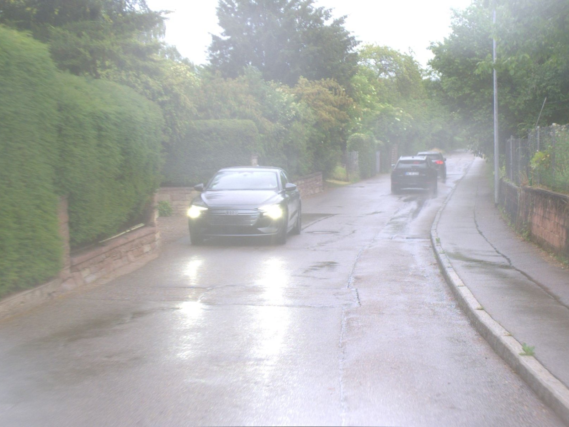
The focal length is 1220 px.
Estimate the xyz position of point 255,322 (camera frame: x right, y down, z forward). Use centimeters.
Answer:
(-31, 112, 1268)

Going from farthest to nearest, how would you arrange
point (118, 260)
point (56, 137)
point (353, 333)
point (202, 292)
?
point (118, 260) > point (202, 292) > point (56, 137) > point (353, 333)

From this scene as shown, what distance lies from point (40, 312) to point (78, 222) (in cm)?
233

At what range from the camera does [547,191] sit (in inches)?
830

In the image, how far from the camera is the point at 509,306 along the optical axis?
12831mm

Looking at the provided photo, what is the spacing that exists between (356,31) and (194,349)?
37.9m

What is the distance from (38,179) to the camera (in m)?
13.0

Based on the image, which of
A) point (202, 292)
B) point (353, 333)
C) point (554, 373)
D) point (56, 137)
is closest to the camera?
point (554, 373)

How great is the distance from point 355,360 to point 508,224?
54.3 feet

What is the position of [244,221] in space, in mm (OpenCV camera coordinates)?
(-772, 158, 23283)

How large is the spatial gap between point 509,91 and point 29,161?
2727 centimetres

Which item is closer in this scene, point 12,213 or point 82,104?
point 12,213

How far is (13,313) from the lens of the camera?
12.0 m

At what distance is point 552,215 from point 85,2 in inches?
384

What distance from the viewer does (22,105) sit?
479 inches

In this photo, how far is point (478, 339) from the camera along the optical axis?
38.5ft

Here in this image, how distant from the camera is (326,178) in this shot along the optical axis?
45589 millimetres

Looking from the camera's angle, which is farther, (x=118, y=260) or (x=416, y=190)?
(x=416, y=190)

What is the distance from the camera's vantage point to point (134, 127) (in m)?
16.7

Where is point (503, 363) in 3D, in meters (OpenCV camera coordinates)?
(1.84, 1.25, 10.23)

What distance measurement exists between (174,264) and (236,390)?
1032cm

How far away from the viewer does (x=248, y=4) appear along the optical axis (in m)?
46.6
